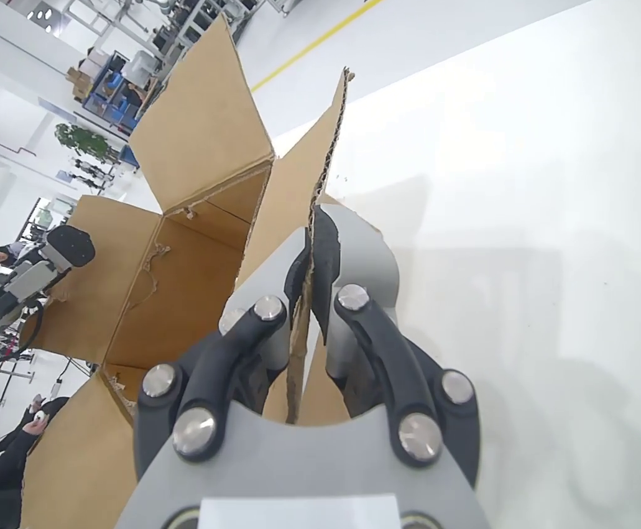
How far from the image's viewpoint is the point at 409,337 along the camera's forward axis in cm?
28.4

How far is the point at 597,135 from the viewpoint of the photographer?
21.7 centimetres

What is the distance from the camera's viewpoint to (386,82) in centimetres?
141.7

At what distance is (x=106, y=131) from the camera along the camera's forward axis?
5.046m

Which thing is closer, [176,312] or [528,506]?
[528,506]

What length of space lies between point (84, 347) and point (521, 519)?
19.30 inches

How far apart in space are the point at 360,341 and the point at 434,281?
22.1 centimetres

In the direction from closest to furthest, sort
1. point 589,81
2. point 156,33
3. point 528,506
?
point 528,506, point 589,81, point 156,33

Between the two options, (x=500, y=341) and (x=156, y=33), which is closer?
(x=500, y=341)

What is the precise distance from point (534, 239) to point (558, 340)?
0.252 ft

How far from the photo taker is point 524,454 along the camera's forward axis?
0.200 meters

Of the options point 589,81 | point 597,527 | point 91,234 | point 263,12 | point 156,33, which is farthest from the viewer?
point 156,33

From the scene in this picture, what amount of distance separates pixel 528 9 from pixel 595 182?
4.303ft

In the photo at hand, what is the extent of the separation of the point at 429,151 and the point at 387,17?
187.2 cm

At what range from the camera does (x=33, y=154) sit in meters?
5.440

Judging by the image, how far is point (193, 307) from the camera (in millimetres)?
459

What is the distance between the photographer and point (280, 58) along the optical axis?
2.644m

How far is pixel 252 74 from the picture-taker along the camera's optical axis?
3092 mm

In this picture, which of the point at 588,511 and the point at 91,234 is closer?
the point at 588,511

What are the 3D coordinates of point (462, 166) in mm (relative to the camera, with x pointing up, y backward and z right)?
(98, -296, 142)

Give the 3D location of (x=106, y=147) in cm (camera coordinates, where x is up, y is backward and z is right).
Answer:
(229.8, -548.1, -429.5)

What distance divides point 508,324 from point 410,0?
2.036 meters

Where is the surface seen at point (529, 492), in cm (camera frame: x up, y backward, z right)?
(-14.4, -19.1, 13.1)
